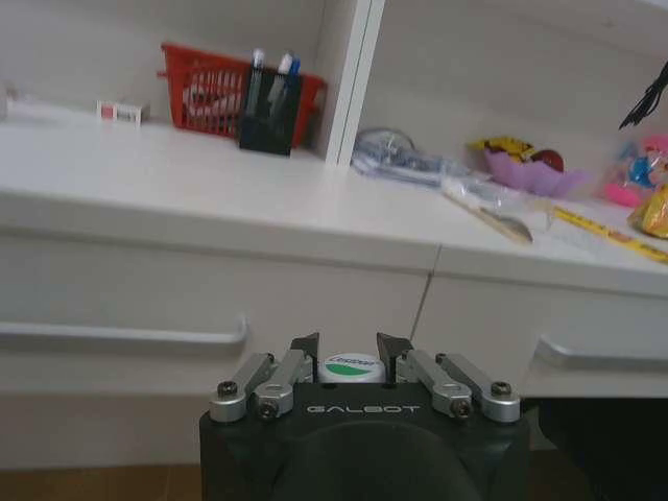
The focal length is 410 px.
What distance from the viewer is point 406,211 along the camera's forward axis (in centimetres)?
40.4

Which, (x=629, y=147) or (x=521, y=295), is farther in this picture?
(x=629, y=147)

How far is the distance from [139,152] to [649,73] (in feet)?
3.70

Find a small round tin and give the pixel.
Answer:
(349, 365)

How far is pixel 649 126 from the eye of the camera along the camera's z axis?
1.00 metres

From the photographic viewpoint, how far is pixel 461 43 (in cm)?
82.2

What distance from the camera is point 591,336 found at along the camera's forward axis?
1.286ft

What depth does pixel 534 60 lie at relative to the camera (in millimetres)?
868

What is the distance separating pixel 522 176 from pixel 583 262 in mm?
476

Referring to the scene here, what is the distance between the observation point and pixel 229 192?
346 mm

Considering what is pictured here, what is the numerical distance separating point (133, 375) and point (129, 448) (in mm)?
650

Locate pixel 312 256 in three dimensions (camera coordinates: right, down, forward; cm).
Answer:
(-1.2, 0.2, 31.0)

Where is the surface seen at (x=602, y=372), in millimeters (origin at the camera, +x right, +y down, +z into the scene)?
(283, 122, 416)

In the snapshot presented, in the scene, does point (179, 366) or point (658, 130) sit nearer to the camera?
point (179, 366)

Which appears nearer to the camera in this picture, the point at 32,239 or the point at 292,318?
the point at 32,239

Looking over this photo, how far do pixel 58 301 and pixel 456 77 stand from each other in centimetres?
82.9

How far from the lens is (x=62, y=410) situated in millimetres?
788

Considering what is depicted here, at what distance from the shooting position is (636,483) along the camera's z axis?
61.4 centimetres
